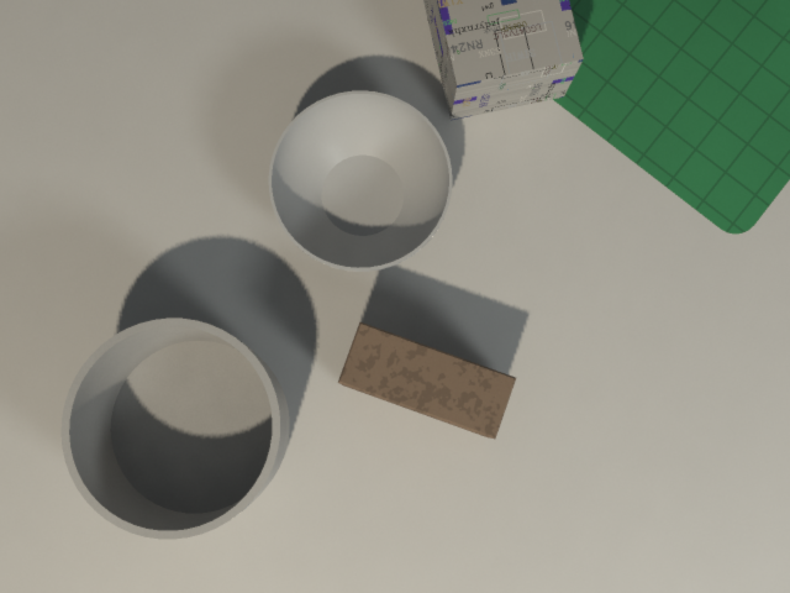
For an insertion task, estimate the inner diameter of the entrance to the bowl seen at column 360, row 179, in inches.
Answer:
approx. 3 inches
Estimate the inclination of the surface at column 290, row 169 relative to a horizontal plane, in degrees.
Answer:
approx. 56 degrees
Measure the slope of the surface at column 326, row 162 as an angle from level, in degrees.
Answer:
approx. 36 degrees
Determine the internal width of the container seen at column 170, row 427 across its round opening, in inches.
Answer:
approx. 3 inches
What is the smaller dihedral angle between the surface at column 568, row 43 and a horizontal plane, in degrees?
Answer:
approx. 0 degrees
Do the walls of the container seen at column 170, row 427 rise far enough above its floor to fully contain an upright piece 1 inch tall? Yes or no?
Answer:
yes
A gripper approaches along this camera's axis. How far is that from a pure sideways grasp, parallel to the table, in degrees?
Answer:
approx. 83 degrees
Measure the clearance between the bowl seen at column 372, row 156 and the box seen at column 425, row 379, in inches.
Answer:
approx. 1 inch
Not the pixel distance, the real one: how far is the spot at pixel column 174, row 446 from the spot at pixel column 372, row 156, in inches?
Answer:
approx. 6 inches
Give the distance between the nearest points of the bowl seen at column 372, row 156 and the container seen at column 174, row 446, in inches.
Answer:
approx. 2 inches
